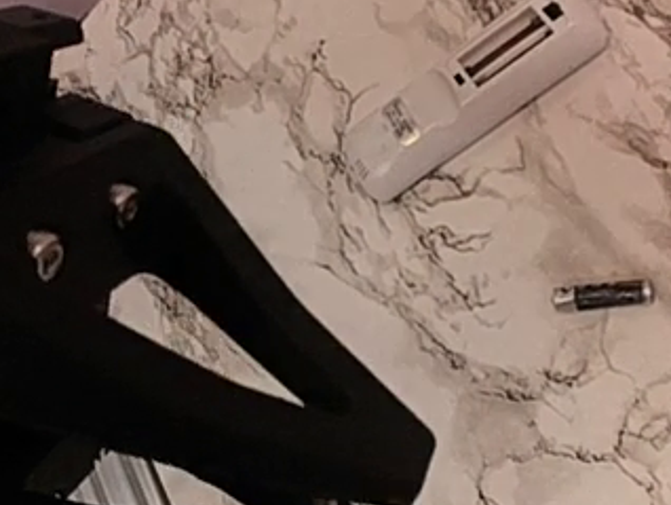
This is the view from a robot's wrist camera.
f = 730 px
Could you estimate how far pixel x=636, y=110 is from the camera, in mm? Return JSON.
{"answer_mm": 307}
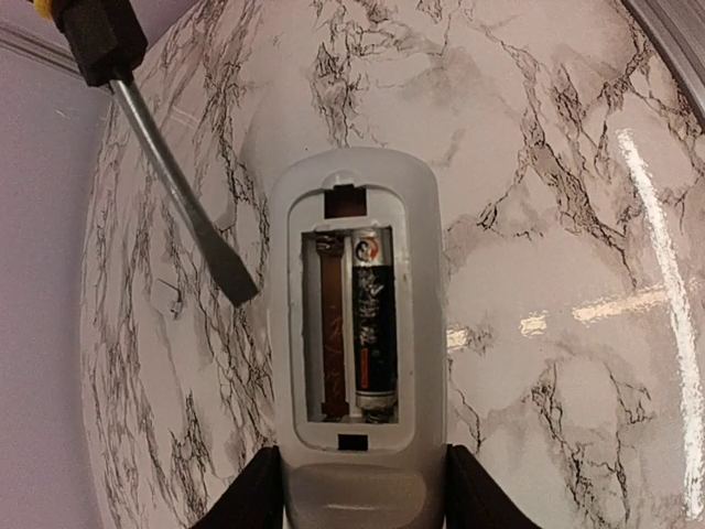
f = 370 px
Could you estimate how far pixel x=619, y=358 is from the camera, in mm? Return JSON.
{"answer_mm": 136}
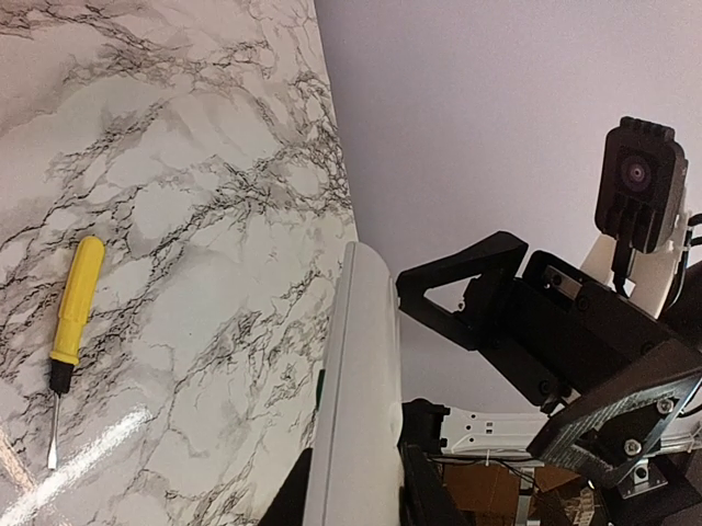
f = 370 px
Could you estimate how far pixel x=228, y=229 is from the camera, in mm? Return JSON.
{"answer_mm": 340}
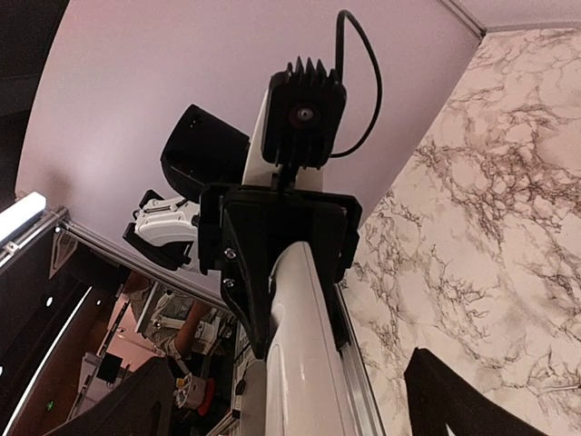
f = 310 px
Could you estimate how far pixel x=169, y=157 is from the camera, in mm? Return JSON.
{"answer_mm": 237}
